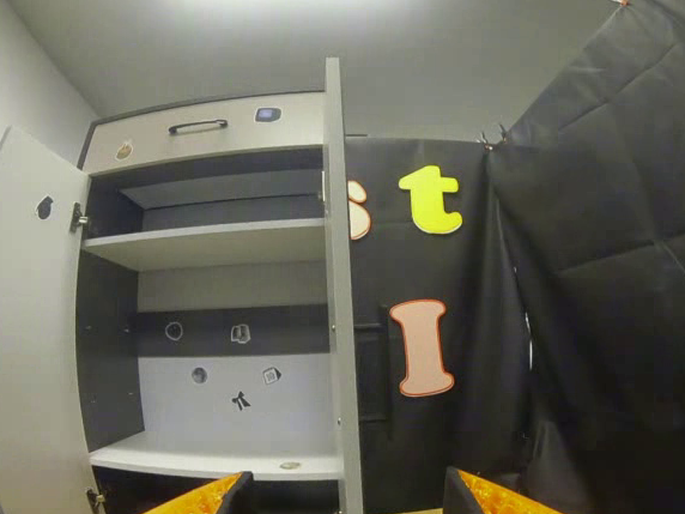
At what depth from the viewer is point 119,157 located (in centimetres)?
43.6

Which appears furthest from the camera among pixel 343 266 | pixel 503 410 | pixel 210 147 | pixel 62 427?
pixel 503 410

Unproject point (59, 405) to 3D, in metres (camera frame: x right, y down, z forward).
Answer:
(-0.322, 0.171, 0.313)

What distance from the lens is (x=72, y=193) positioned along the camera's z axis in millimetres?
388

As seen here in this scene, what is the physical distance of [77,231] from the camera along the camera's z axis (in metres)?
0.397

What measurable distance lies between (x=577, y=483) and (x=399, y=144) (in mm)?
870

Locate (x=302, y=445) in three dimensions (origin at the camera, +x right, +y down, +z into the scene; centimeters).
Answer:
(-5.7, 29.1, 46.7)

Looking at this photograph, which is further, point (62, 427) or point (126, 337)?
point (126, 337)

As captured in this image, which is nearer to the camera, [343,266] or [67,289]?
[343,266]

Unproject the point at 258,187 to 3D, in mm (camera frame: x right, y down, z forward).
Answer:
(-127, -122, 567)

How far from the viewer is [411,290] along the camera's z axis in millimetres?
726

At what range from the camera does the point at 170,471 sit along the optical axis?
339 millimetres

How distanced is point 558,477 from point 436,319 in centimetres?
41.5

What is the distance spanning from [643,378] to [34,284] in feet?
2.439

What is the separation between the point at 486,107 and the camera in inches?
45.69

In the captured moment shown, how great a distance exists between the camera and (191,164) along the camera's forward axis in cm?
46.0

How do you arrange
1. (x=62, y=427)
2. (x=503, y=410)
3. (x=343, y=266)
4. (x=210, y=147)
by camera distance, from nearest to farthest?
1. (x=343, y=266)
2. (x=62, y=427)
3. (x=210, y=147)
4. (x=503, y=410)

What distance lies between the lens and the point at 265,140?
0.456 m

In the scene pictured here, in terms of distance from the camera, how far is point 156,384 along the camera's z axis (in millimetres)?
517

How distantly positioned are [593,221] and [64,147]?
5.159 ft

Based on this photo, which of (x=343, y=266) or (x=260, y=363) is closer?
(x=343, y=266)

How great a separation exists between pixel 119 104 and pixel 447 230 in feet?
4.393

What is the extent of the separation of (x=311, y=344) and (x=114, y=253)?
322 mm
